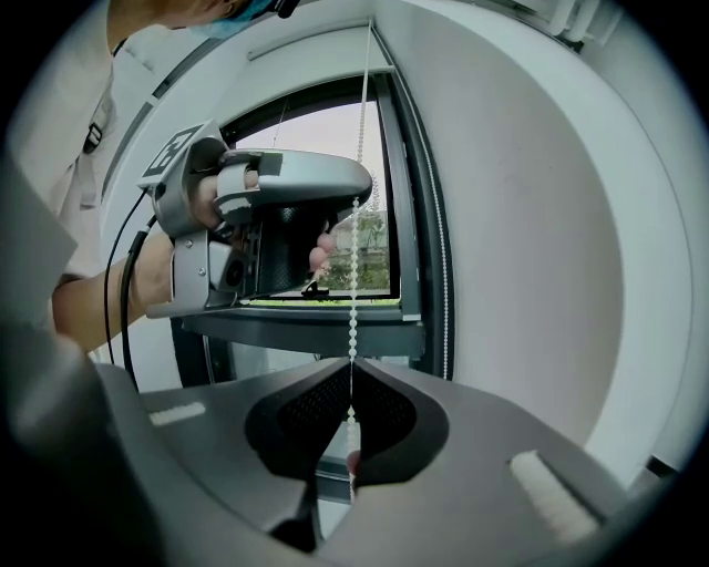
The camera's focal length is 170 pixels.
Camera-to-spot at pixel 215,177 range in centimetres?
8 cm
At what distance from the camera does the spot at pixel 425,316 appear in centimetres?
29 cm
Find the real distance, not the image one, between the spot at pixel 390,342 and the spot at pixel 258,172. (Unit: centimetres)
31 cm
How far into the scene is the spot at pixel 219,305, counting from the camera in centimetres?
9 cm
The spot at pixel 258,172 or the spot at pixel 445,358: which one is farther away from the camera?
the spot at pixel 445,358
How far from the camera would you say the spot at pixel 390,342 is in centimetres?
30 cm
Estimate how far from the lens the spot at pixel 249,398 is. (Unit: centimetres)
5 cm
